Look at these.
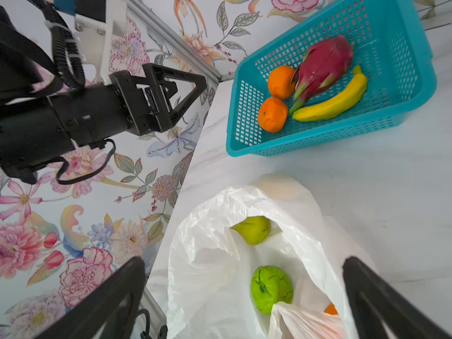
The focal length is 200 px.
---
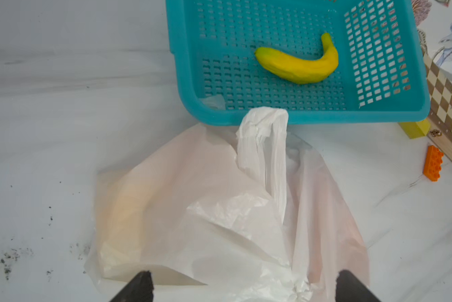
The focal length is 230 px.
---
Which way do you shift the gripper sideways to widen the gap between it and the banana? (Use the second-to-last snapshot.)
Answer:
Left
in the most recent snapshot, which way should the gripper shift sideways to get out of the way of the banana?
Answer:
Left
